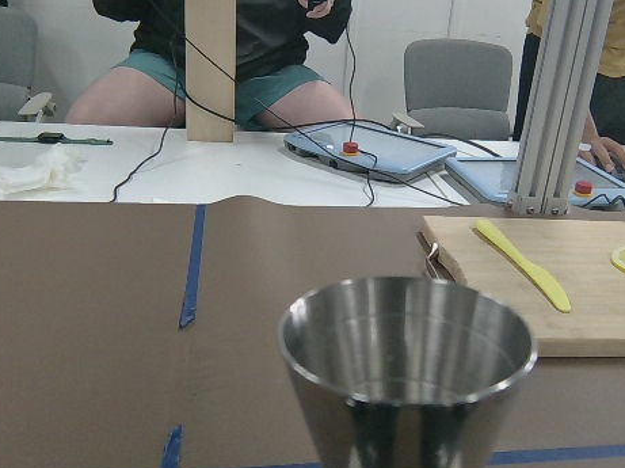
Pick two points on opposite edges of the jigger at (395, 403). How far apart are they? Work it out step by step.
Actual size ≈ 7.4 cm
Endpoints: (300, 403), (510, 403)
Size in pixels = 510 - 300 = 210 px
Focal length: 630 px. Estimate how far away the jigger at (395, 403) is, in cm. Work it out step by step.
Distance = focal length · actual size / size in pixels = 630 · 7.4 / 210 = 22.2 cm
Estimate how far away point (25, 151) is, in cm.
113.1
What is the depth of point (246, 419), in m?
0.395
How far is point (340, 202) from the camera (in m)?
1.039
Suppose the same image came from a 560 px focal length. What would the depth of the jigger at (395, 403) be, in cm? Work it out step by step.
Distance = focal length · actual size / size in pixels = 560 · 7.4 / 210 = 19.7 cm
